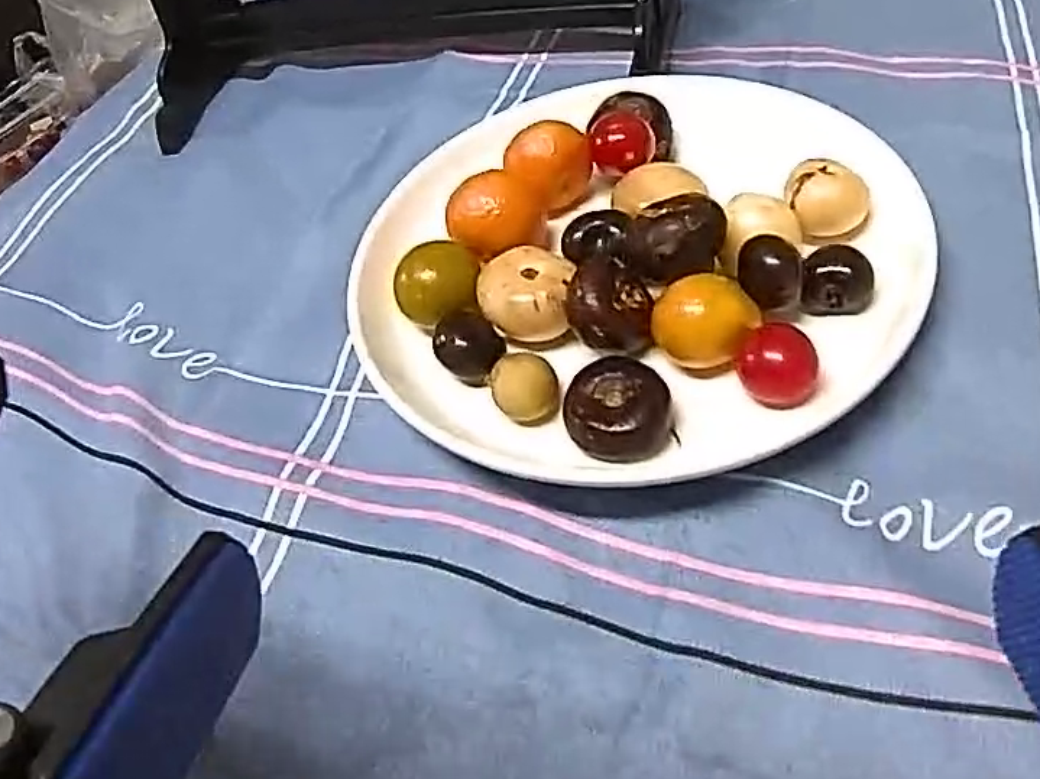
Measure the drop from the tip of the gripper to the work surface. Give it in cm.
16.6 cm
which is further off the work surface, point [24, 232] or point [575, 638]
Point [24, 232]
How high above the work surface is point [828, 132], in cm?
1.7 cm
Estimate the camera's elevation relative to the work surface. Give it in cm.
28.2 cm
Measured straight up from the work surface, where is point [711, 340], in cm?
2.2 cm
